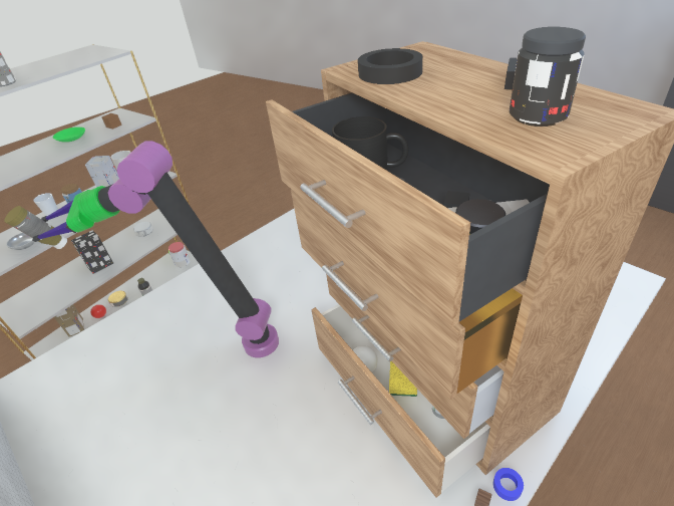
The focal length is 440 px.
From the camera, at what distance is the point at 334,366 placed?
1.060 m

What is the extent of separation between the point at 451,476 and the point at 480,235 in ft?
1.884

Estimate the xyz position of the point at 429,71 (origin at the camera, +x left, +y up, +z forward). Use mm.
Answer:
(-151, 293, 703)

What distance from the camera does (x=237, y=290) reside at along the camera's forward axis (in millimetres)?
1023

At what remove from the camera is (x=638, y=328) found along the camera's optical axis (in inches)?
70.67

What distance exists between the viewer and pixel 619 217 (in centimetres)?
55.8

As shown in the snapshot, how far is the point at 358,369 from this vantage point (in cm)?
90.3

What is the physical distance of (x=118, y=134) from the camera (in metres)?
1.804

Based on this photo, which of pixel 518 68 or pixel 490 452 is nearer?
pixel 518 68

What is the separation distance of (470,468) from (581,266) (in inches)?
20.10

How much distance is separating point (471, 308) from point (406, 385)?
1.708 feet

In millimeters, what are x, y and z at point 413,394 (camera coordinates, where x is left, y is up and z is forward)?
(-174, -316, 976)

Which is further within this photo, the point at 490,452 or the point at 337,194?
the point at 490,452

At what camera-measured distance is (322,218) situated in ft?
2.442

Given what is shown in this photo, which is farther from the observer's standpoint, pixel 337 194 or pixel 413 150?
pixel 413 150

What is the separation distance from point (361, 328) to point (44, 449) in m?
0.772

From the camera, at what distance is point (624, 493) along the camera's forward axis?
1332mm

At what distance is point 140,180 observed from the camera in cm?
83.1

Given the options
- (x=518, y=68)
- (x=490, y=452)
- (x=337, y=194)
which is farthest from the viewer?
(x=490, y=452)

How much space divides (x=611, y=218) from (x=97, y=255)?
199.7 cm

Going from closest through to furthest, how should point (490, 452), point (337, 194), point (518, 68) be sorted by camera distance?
point (518, 68)
point (337, 194)
point (490, 452)

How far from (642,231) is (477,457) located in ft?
6.658

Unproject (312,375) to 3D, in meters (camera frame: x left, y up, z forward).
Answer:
(0.058, -0.301, 1.075)
